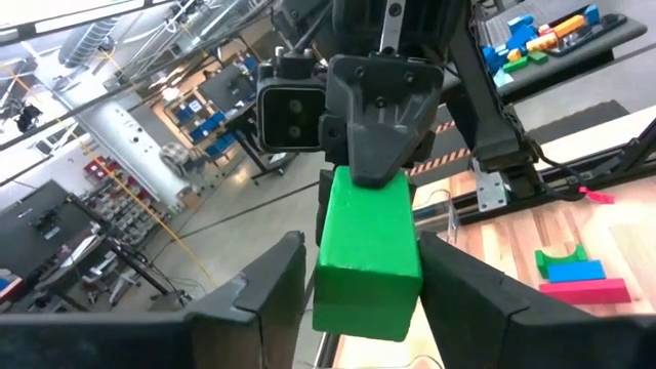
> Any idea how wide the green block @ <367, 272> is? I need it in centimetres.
2.8 centimetres.
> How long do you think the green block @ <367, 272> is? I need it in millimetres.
49 millimetres.
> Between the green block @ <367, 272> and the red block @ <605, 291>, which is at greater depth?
The red block.
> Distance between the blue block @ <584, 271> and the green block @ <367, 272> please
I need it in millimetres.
460 millimetres.
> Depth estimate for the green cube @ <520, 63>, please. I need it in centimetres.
85.3 centimetres.
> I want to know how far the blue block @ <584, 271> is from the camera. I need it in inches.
16.4 inches.
